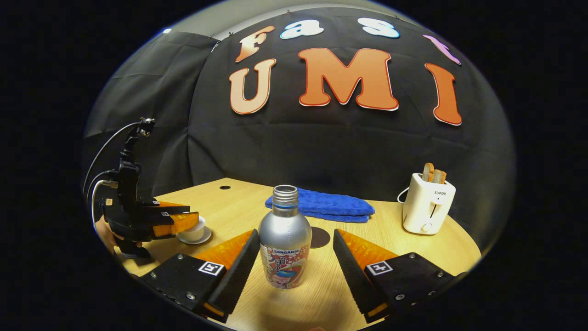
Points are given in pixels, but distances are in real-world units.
Pixel (228, 257) and pixel (320, 65) sit about 59.0 cm from each other.
Pixel (339, 190) and pixel (252, 225) sit about 33.6 cm from each other.
Pixel (361, 70) and pixel (358, 101) sit about 13.7 cm from each other.
Measured from the camera, pixel (320, 65) is 38.7 cm away.
